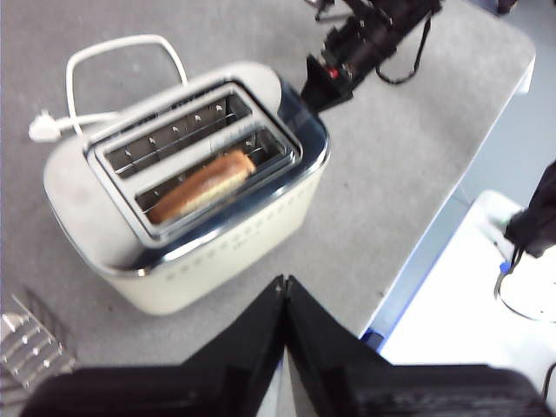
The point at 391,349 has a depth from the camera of 49.3 cm.
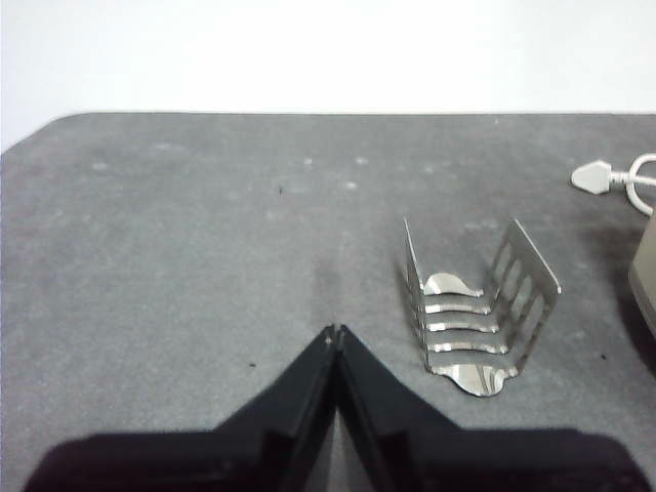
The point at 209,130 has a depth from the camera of 65.7 cm.
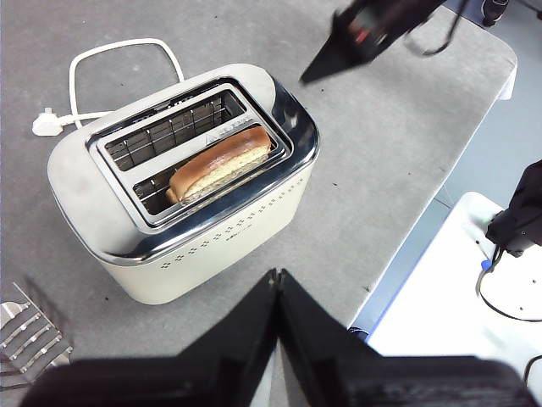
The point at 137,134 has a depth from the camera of 38.0 cm.
